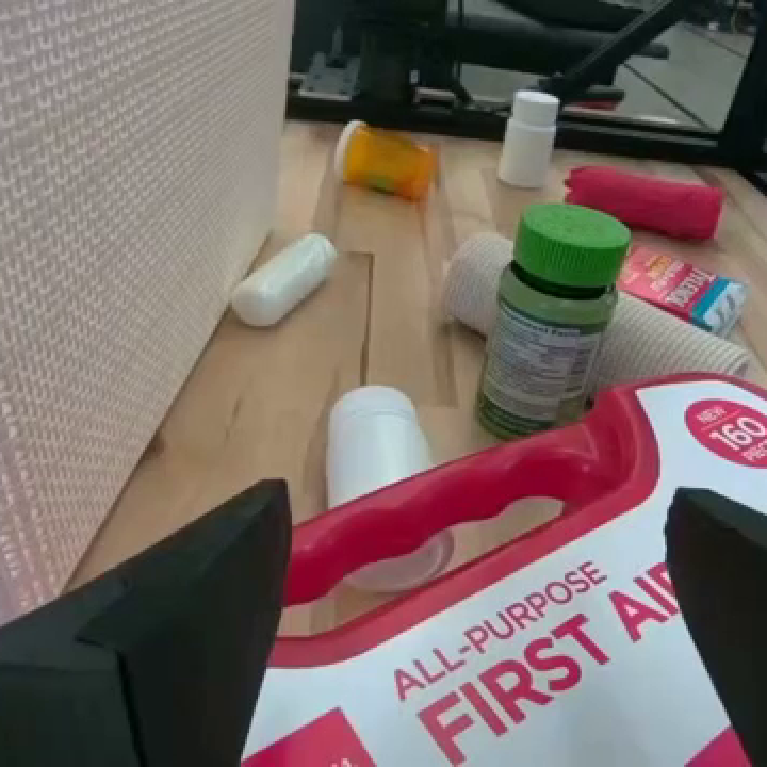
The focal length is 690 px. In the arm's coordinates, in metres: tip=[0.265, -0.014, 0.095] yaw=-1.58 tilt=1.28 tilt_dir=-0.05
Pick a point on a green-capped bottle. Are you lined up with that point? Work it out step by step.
Green-capped bottle: pixel (555, 297)
Where the gripper would land if it went straight down: (439, 676)
Gap right in the picture: about 0.063 m
Gap up in the picture: about 0.207 m
Picture right, in the arm's axes = (cos(yaw), sin(yaw)) = (cos(-1.58), sin(-1.58)) = (-0.009, -1.000)
Picture up, in the arm's axes = (-sin(yaw), cos(yaw)) = (1.000, -0.009)
Move = gap right * picture right + gap up * picture up = 0.063 * (-0.009, -1.000) + 0.207 * (1.000, -0.009) = (0.206, -0.065) m
New position = tip + move = (0.265, -0.014) + (0.206, -0.065) = (0.471, -0.079) m
Distance to move = sqrt(0.206^2 + (-0.065)^2) = 0.216 m
Lined up (within 0.02 m)? 0.216 >= 0.02, so no
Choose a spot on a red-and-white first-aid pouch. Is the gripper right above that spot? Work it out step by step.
Red-and-white first-aid pouch: pixel (527, 663)
Where the gripper would land if it went straight down: (439, 676)
Gap right in the picture: about 0.019 m
Gap up in the picture: about 0.004 m
Picture right, in the arm's axes = (cos(yaw), sin(yaw)) = (cos(-1.58), sin(-1.58)) = (-0.009, -1.000)
Picture up, in the arm's axes = (-sin(yaw), cos(yaw)) = (1.000, -0.009)
Move = gap right * picture right + gap up * picture up = 0.019 * (-0.009, -1.000) + 0.004 * (1.000, -0.009) = (0.004, -0.019) m
New position = tip + move = (0.265, -0.014) + (0.004, -0.019) = (0.269, -0.033) m
Distance to move = sqrt(0.004^2 + (-0.019)^2) = 0.019 m
Lined up (within 0.02 m)? 0.019 < 0.02, so yes
